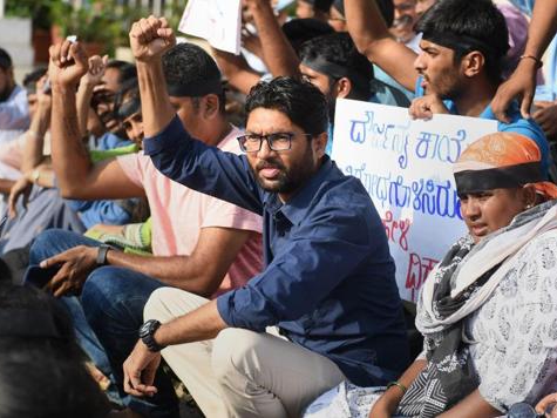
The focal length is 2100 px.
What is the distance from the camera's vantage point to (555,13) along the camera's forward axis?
8.21m

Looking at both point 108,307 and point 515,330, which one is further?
point 108,307

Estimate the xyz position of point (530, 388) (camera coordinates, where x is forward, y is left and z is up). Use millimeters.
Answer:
(6459, -775, -550)

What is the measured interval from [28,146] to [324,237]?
5376 millimetres

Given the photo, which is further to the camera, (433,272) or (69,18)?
(69,18)

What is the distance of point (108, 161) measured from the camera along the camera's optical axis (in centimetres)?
999

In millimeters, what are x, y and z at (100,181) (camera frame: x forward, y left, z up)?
(9853, 835, 129)

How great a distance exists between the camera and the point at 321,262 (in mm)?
7297

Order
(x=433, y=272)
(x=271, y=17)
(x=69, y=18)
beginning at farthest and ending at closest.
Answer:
(x=69, y=18)
(x=271, y=17)
(x=433, y=272)

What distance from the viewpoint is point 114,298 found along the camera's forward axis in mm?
8620

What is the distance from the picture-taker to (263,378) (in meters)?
7.41

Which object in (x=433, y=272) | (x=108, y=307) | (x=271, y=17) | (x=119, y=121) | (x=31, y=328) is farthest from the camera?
(x=119, y=121)

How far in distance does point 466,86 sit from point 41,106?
4.34 metres

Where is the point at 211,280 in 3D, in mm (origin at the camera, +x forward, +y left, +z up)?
(8876, 282, -299)

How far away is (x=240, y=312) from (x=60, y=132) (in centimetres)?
251

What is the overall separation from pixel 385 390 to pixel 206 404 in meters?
0.81

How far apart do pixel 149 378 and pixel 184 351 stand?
290mm

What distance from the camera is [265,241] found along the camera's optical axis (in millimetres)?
8159

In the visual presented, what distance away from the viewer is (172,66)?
9.68 metres

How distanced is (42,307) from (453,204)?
309cm

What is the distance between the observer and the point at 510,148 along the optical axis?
6912mm

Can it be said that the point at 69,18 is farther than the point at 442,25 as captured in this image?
Yes

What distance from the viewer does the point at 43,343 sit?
5.68 metres
